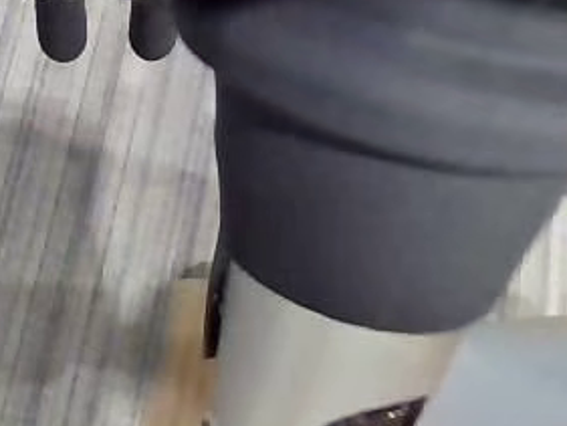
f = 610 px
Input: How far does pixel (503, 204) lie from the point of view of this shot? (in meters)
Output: About 0.078 m.
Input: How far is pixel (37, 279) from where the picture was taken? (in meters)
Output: About 0.555 m.
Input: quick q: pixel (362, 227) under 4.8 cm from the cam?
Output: No.
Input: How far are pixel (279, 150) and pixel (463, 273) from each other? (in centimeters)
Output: About 3.0 cm.
